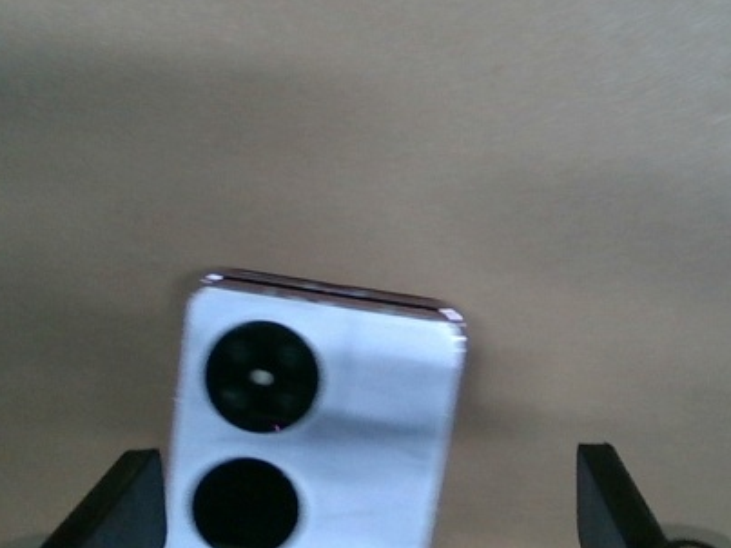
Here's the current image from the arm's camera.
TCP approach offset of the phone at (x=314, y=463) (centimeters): 2.0
